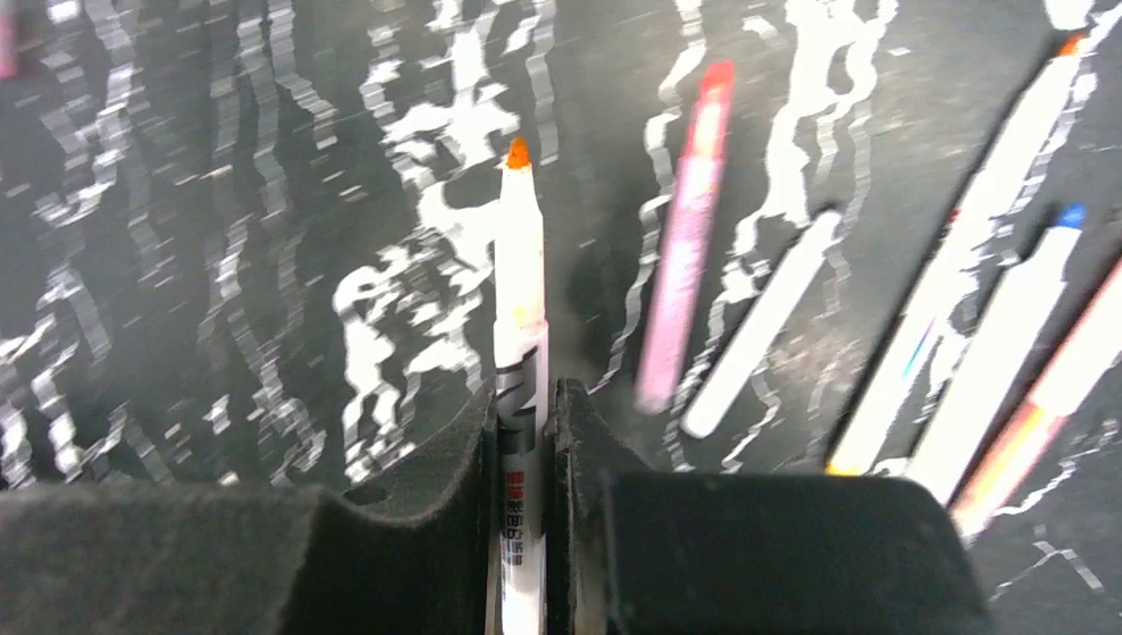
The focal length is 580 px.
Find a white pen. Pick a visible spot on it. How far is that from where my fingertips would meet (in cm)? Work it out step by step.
Where the fingertips would meet: pixel (529, 389), depth ≈ 14.9 cm
White pen: pixel (805, 258), depth ≈ 16.8 cm
Ahead = object depth - fingertip depth = 16.8 - 14.9 = 1.9 cm
Right of the fingertips ≈ 8.0 cm
Down from the fingertips ≈ -3.6 cm
Straight-line distance = √(ahead² + right² + down²) = √(1.9² + 8.0² + (-3.6)²) = 9.0 cm
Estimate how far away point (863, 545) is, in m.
0.032
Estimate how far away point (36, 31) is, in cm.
21.1
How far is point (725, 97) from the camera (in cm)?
16.3
